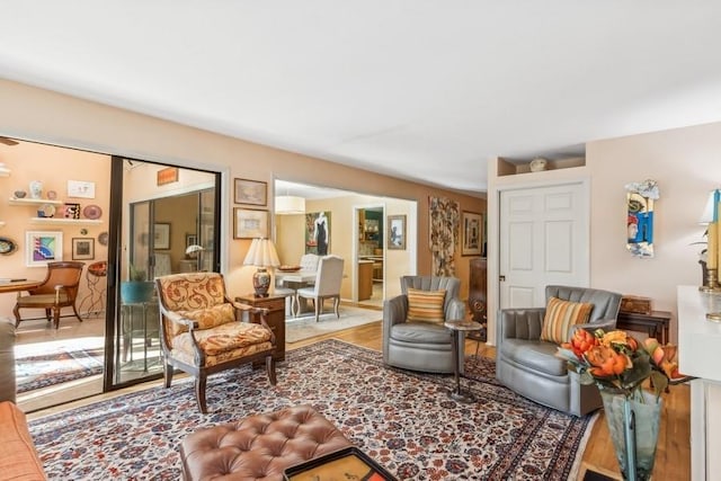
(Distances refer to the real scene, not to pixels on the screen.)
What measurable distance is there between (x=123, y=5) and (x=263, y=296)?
257 centimetres

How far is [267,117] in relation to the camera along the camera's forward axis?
311cm

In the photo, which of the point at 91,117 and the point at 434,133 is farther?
the point at 434,133

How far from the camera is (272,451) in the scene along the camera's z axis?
1455mm

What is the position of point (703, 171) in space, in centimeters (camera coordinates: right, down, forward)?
(307, -62, 312)

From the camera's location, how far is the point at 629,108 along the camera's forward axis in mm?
2816

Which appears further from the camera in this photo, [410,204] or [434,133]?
[410,204]

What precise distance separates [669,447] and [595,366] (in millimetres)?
1970

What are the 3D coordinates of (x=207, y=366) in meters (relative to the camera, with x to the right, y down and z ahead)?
(-1.13, 0.94, 2.59)

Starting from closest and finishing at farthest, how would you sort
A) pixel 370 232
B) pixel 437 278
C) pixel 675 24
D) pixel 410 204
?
pixel 675 24
pixel 437 278
pixel 410 204
pixel 370 232

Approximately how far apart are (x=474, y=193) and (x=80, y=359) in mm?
7246

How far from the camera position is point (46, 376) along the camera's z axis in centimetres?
316

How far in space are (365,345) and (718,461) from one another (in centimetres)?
347

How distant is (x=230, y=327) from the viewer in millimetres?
3037

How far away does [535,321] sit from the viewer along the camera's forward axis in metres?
3.05

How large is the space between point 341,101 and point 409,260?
14.5ft

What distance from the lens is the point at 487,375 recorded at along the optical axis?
3234mm

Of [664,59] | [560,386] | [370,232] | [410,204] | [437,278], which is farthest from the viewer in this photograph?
[370,232]

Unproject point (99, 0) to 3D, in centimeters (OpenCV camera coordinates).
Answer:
(-122, -112, 163)

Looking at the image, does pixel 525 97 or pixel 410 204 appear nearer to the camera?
pixel 525 97

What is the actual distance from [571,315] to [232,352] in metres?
2.74

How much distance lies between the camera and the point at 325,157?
14.8ft

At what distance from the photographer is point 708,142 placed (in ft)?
10.3
